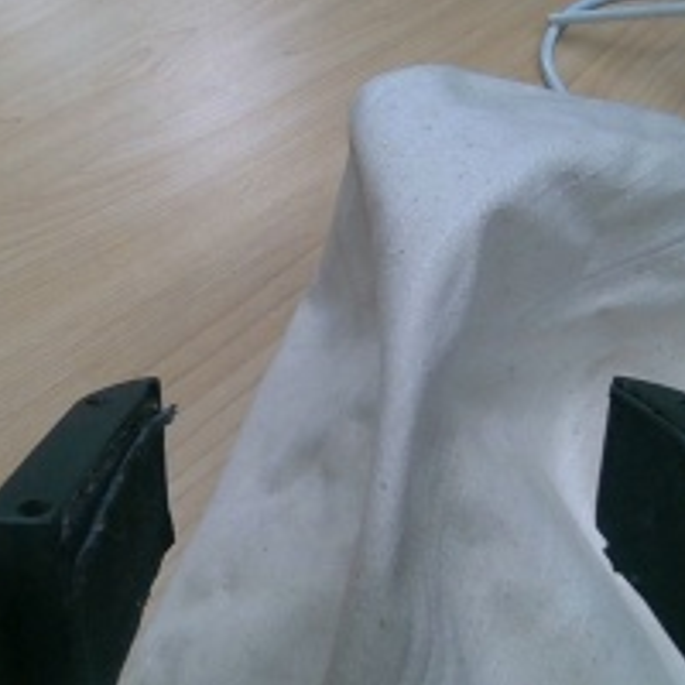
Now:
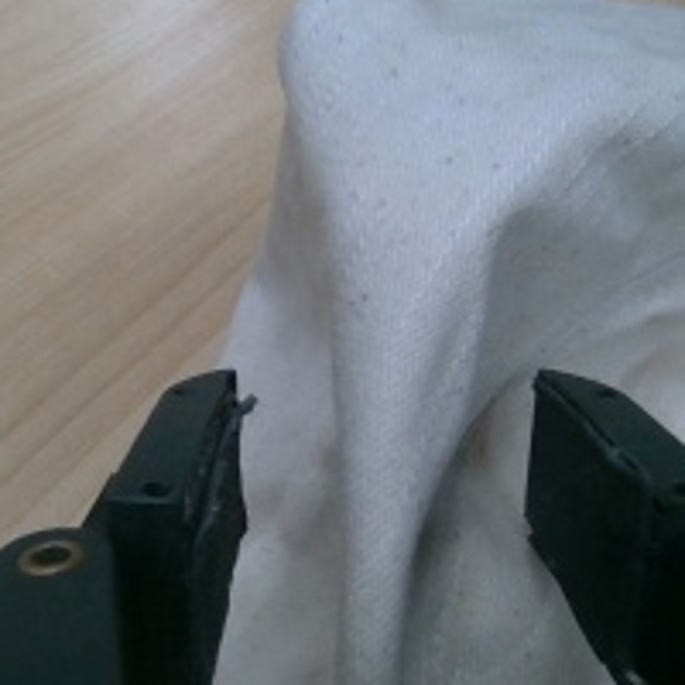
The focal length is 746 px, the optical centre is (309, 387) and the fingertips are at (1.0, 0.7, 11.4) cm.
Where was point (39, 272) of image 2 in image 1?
[130, 287]
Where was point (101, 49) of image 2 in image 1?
[191, 121]
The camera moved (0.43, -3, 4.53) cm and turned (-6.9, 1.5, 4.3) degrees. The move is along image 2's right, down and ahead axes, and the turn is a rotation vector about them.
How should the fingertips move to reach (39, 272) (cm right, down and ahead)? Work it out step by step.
Same point in image 1: (130, 287)
Lens distortion: small
With the camera's turn undone = (130, 287) rotated by (6.9, -1.5, -4.3) degrees = (94, 208)
Parallax in y = 208 - 272 = -64 px
Pixels from centre = 208 - 387 = -179 px
Depth = (focal length * move down - pixels from centre * move ahead) / parallax = (746 * (-3) - (-179) * 4.53) / (-64) = (-2238 - (-810.87)) / (-64) = -1427.13 / (-64) = 22.3 cm
Right of the camera = (x - centre x) * depth / focal length = (39 - 309) * 22.3 / 746 = -8.1 cm
Down from the camera = (y - centre y) * depth / focal length = (272 - 387) * 22.3 / 746 = -3.4 cm
From the fingertips = (right, down, depth) - fingertips = (-8.1, -3.4, 22.3) - (1.0, 0.7, 11.4) = (-9.1, -4.1, 10.9) cm
Between the fingers? no
